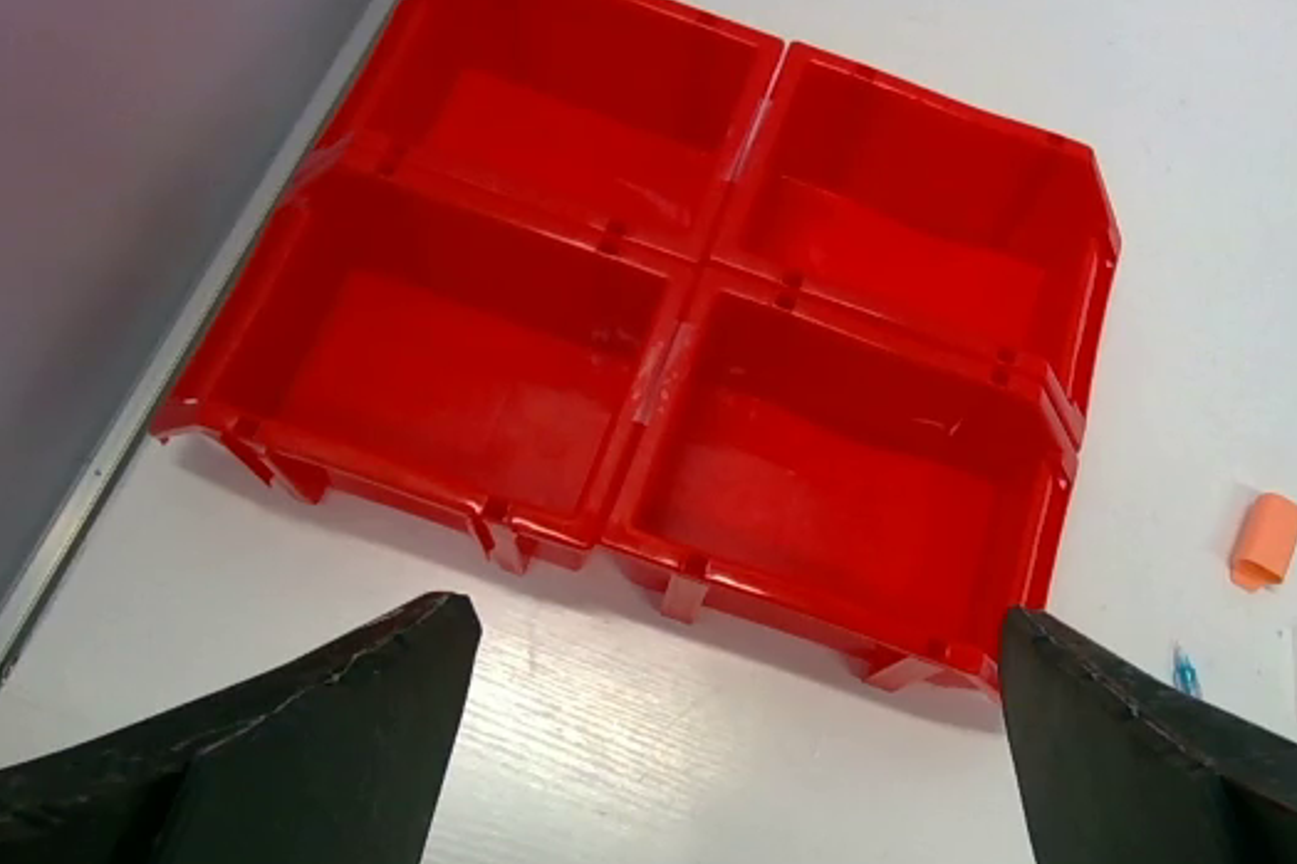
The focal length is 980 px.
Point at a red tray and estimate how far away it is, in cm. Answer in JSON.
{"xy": [597, 280], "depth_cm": 38.4}
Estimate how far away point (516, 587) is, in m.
0.402
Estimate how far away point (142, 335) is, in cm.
41.8
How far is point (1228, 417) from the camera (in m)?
0.483
